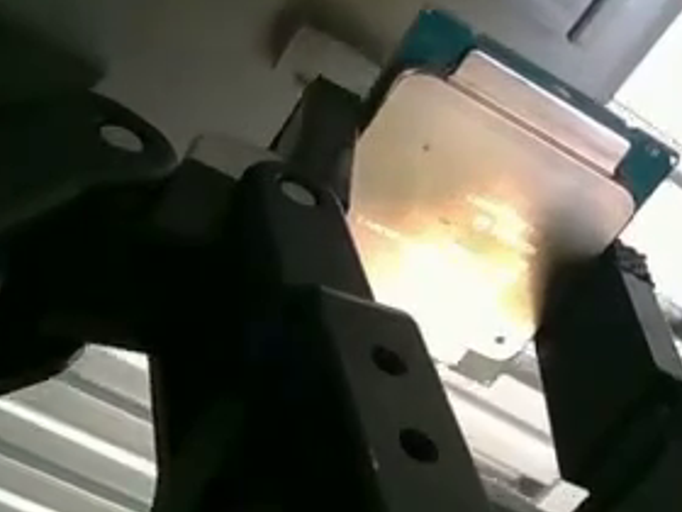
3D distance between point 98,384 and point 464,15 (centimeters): 16
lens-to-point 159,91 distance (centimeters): 24
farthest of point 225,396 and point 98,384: point 98,384
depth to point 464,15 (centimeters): 22
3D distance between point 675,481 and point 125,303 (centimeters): 6
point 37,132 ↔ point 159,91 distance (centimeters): 14
